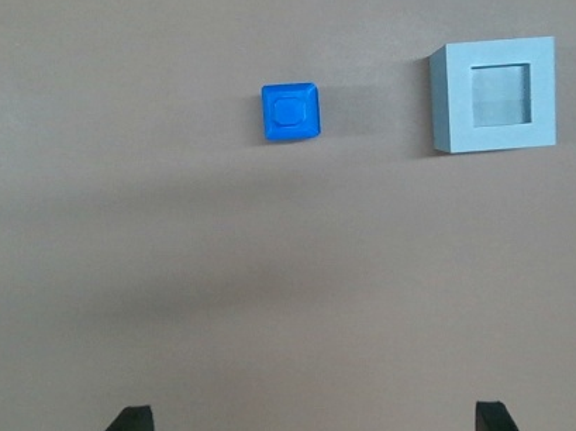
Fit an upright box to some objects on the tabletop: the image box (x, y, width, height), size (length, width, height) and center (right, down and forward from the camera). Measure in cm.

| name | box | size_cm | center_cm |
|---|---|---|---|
| blue cube | [430, 37, 126, 117] | [9.6, 9.0, 7.9] | [17.7, -10.7, 47.2] |

